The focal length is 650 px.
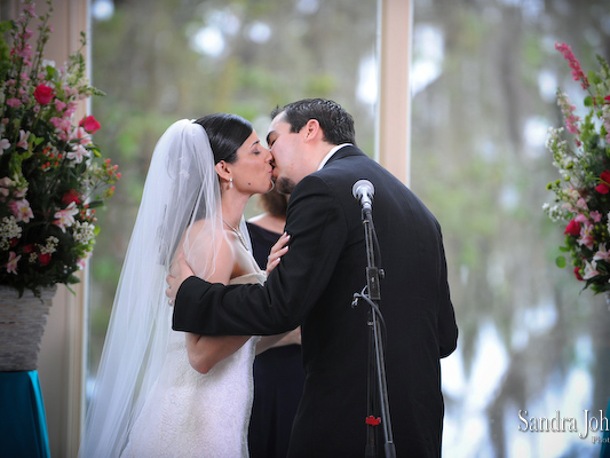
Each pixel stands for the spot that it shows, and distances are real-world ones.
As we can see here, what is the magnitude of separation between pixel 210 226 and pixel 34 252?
982 millimetres

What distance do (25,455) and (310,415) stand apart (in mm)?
1532

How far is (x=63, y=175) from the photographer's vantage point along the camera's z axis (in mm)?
2900

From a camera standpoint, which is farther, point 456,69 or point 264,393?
point 456,69

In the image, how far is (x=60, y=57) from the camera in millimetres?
3933

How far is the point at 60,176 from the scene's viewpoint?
9.50 ft

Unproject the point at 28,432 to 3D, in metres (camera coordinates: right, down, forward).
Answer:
(-1.20, 0.88, 2.84)

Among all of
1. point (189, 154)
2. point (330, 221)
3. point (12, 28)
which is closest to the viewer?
point (330, 221)

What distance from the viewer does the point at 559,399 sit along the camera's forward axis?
4046mm

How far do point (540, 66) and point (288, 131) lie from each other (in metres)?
2.51

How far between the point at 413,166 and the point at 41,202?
231cm

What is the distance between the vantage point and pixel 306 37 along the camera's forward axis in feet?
13.8

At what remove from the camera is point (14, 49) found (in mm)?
2797

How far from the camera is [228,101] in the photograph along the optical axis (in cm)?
418

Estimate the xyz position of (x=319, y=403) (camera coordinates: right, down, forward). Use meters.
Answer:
(0.05, 0.53, 1.97)

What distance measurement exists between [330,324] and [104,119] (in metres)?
2.67

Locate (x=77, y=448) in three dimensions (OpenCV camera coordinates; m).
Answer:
(-1.37, 1.32, 3.95)

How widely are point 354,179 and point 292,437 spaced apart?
83cm

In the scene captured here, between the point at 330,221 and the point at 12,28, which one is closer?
the point at 330,221

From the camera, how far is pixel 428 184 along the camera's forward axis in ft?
13.7

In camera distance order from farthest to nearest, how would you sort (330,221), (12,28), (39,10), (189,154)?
(39,10)
(12,28)
(189,154)
(330,221)

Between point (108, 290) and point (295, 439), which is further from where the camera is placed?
point (108, 290)

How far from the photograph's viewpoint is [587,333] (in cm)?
410
